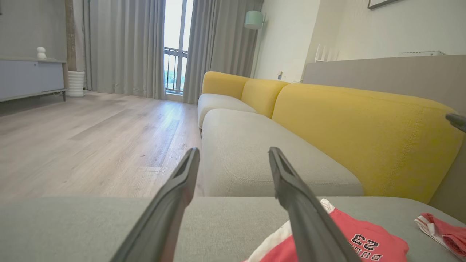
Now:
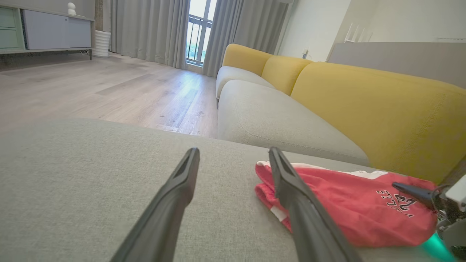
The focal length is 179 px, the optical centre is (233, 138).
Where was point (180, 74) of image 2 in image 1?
[160, 105]
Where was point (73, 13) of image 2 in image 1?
[43, 56]
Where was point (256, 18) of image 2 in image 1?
[230, 45]
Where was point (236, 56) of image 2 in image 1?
[214, 83]
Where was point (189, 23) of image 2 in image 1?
[165, 55]
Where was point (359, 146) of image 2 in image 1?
[348, 168]
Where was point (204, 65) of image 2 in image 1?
[183, 93]
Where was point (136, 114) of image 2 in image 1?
[114, 157]
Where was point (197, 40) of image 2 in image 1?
[175, 70]
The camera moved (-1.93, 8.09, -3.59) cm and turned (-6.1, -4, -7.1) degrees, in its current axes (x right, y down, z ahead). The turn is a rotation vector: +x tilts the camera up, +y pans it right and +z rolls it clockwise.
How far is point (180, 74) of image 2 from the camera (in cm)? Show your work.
In image 1: (160, 105)
Lens distortion: small
Without the rotation = (160, 105) rotated by (6.1, 4, 7.1) degrees = (178, 78)
Disparity in y = 78 − 74 = 4 px, too small to triangulate
Depth by eye ≈ 284.8 cm
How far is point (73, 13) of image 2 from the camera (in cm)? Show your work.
In image 1: (43, 56)
Lens distortion: too large to triangulate
Depth by eye ≈ 201.4 cm
